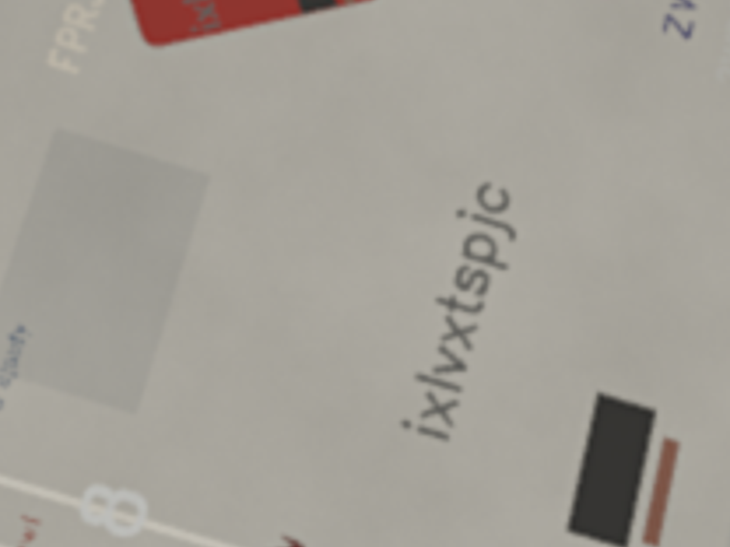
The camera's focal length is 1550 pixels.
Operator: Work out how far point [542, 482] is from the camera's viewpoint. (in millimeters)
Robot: around 314 mm
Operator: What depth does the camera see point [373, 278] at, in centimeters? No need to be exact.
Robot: around 32 cm
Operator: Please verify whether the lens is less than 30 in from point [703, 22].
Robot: yes
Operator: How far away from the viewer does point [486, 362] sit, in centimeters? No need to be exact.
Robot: around 32 cm
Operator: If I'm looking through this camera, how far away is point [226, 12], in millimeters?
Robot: around 335 mm
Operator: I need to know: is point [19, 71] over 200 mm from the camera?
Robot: yes
